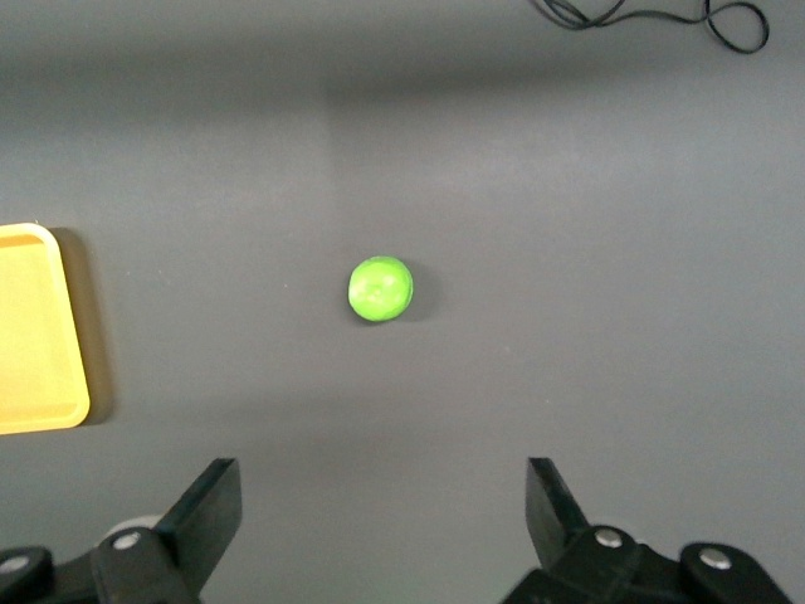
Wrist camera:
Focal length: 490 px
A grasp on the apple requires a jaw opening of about 0.076 m.
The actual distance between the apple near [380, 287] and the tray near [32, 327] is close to 0.487 m.
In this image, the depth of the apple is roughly 0.545 m.
